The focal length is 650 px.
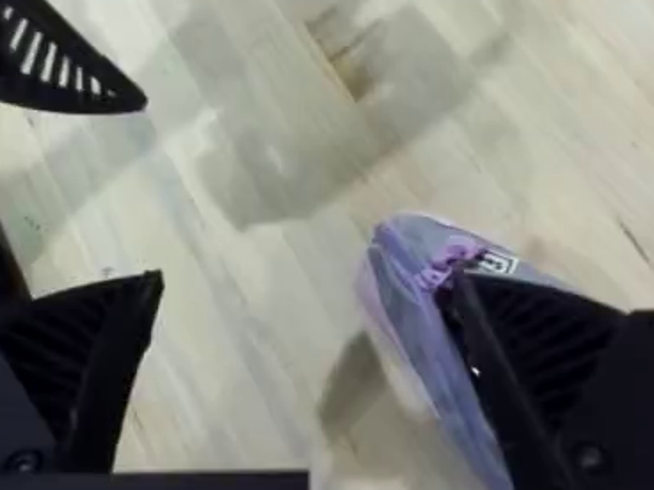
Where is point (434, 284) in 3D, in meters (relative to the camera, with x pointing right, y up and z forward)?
(0.053, -0.020, 0.324)

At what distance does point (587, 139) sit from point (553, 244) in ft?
0.225

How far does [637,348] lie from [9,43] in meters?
0.228

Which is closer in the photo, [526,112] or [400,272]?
[400,272]

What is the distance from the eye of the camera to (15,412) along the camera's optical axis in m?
0.116

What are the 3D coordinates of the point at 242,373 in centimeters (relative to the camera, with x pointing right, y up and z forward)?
(-5.8, -8.8, 44.2)

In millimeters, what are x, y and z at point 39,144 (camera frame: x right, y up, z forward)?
(-231, 81, 513)

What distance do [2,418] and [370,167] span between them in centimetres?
34.7

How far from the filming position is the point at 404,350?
0.391 m

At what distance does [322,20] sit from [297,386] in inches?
10.18

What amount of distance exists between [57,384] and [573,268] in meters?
0.336

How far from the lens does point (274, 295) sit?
1.457 feet

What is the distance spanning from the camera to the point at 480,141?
0.423 m

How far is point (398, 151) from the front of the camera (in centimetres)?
43.7

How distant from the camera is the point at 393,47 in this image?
1.471 feet

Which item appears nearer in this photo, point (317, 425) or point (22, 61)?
point (22, 61)

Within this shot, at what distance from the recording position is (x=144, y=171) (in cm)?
48.4

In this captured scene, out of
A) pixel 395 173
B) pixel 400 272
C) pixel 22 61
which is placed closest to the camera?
pixel 22 61

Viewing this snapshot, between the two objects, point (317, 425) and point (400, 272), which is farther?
point (317, 425)

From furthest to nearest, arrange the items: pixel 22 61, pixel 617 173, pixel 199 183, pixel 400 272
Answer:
1. pixel 199 183
2. pixel 617 173
3. pixel 400 272
4. pixel 22 61

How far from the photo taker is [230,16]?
0.486 m

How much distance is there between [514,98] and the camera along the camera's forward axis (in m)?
0.422

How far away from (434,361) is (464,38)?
229 millimetres
